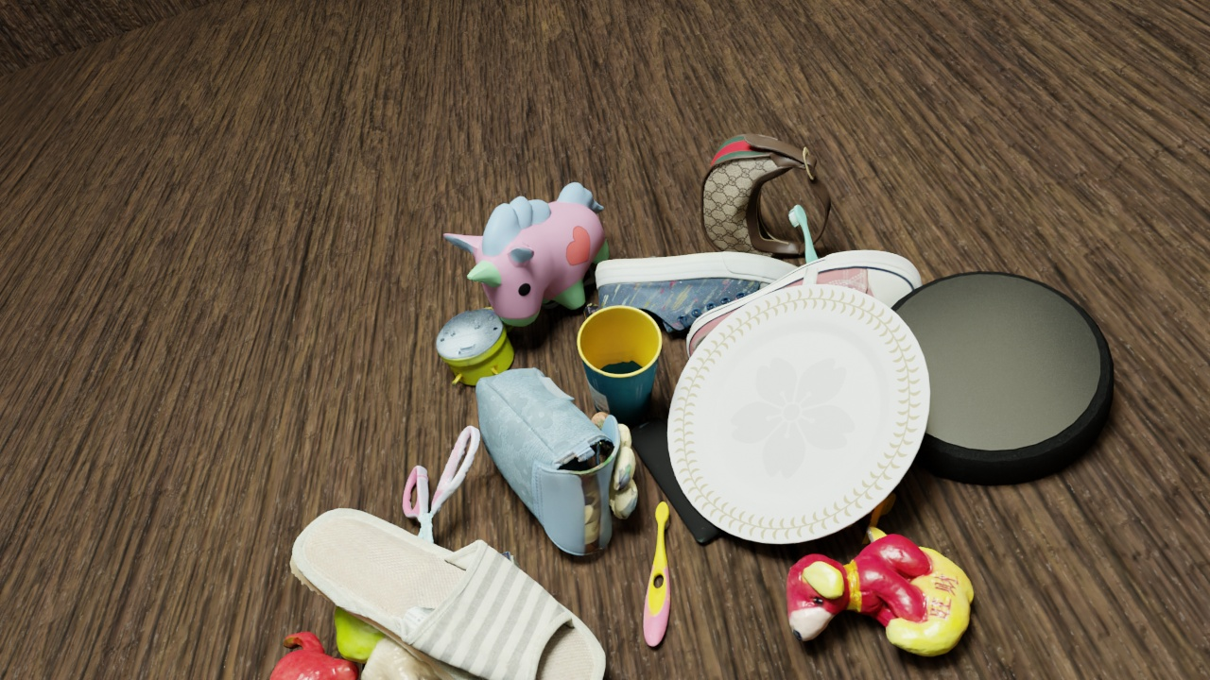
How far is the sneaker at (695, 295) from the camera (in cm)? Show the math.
Edge pixels: (595, 283), (795, 269)
True span parallel to the image plane ≈ 21.8 cm
Span in the image = sqrt((795 - 595)^2 + (283 - 269)^2) = 200 px
Focal length ≈ 870 px
Distance from the camera = focal length * true span / span in the image = 870 * 21.8 / 200 = 94.8 cm
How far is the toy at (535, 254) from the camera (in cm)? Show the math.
Edge pixels: (469, 279), (603, 207)
True span parallel to the image plane ≈ 17.4 cm
Span in the image = sqrt((603 - 469)^2 + (279 - 207)^2) = 152 px
Distance from the camera = focal length * true span / span in the image = 870 * 17.4 / 152 = 99.6 cm
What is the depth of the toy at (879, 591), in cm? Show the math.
Edge pixels: (787, 576), (973, 600)
True span parallel to the image plane ≈ 14.3 cm
Span in the image = sqrt((973 - 787)^2 + (600 - 576)^2) = 188 px
Distance from the camera = focal length * true span / span in the image = 870 * 14.3 / 188 = 66.2 cm
